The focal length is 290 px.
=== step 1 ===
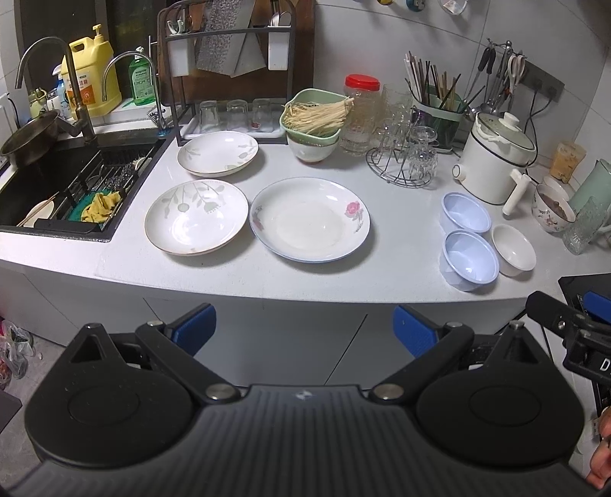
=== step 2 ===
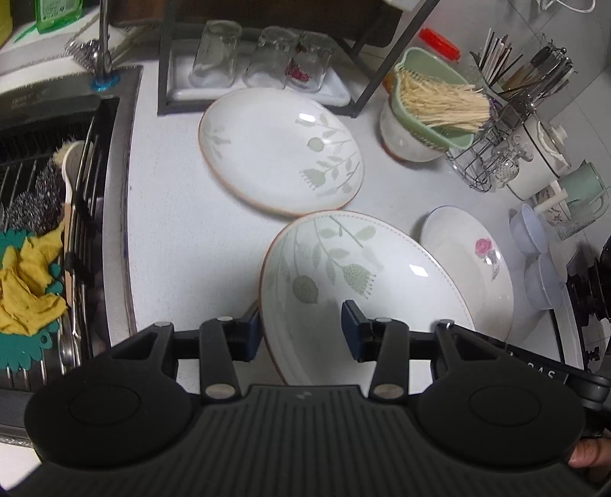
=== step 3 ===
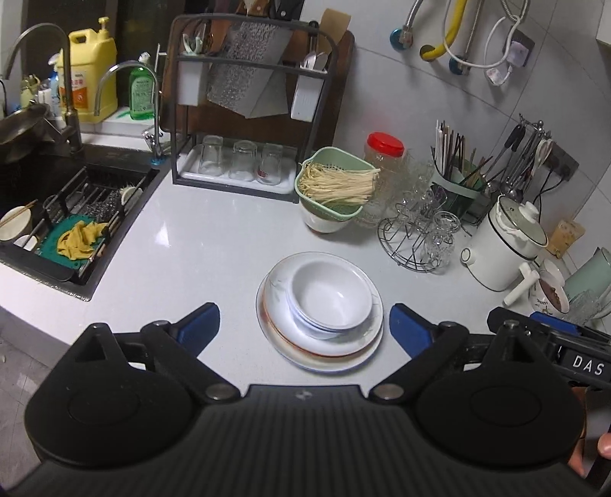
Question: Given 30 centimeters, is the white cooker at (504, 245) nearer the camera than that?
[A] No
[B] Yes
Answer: A

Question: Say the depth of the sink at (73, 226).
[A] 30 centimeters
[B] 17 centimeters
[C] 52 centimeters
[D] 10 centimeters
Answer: C

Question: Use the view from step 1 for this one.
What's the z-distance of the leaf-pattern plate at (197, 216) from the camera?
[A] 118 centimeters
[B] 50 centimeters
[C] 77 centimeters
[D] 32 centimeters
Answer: B

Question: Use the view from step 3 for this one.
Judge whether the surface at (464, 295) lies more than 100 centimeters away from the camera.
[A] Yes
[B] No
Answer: B

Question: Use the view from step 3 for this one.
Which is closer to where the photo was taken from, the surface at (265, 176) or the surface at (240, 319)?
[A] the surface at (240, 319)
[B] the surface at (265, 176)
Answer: A

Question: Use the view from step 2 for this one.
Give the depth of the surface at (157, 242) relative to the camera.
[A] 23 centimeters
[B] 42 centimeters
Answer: A

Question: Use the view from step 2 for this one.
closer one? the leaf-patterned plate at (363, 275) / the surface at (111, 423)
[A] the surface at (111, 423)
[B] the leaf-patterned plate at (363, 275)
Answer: A

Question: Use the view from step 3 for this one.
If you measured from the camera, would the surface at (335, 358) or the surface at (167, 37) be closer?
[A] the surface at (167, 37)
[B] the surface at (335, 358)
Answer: B

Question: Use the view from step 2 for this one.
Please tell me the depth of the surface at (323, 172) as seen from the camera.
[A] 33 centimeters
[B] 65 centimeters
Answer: A

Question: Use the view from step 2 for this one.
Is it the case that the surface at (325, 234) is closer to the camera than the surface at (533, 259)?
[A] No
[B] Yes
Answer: B

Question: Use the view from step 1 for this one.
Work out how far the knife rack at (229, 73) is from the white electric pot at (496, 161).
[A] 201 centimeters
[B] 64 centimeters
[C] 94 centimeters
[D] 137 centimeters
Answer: B

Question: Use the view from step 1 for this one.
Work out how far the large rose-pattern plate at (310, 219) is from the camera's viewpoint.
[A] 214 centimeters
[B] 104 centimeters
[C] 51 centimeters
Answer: C

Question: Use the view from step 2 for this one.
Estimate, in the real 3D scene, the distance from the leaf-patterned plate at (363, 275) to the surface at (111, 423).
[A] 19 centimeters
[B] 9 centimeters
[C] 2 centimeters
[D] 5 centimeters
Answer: A

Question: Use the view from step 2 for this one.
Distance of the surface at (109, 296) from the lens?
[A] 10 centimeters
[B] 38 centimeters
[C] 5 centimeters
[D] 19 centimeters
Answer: D

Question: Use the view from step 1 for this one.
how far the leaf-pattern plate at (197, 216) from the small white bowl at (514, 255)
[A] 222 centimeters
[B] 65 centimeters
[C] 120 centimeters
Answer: B

